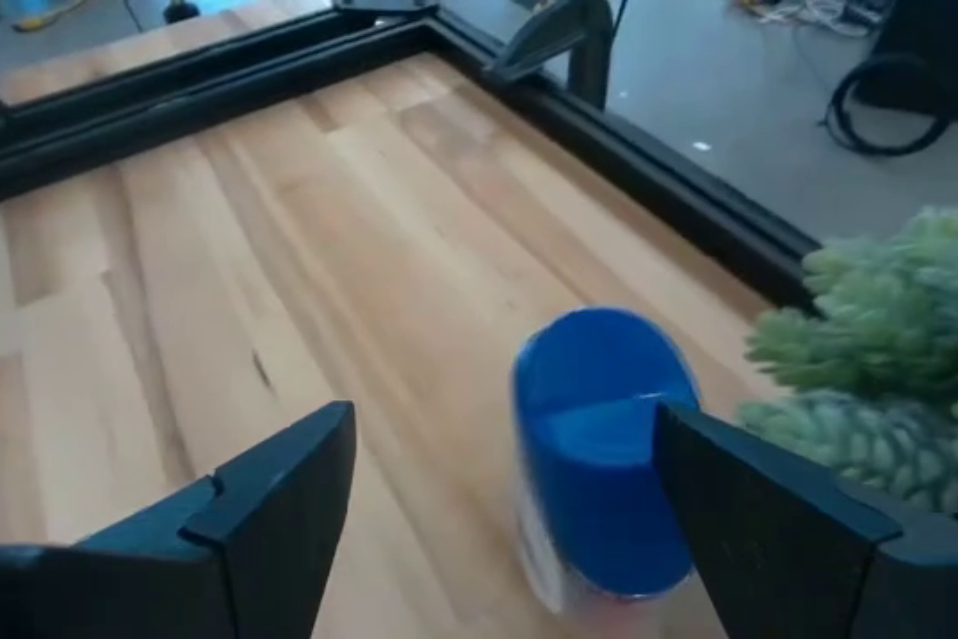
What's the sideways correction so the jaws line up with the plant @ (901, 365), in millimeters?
right 80 mm
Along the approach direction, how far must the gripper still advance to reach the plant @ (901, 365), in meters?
0.01 m
